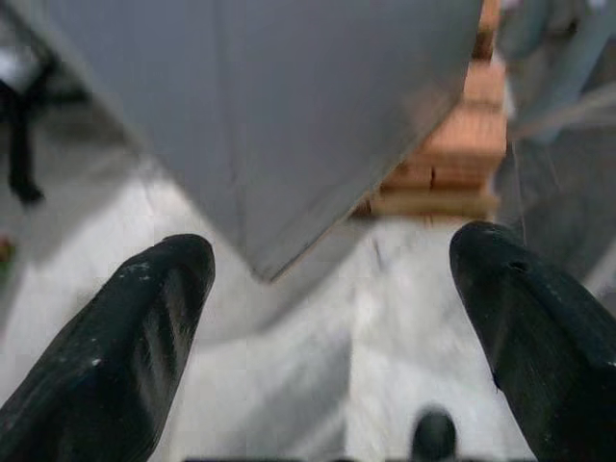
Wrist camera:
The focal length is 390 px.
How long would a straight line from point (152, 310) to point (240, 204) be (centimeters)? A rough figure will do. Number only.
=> 31
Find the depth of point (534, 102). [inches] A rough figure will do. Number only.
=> 33
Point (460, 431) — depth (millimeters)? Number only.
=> 621
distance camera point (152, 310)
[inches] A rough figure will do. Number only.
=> 3
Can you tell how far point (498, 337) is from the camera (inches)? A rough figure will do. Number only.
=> 3
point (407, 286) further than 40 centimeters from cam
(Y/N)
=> Y
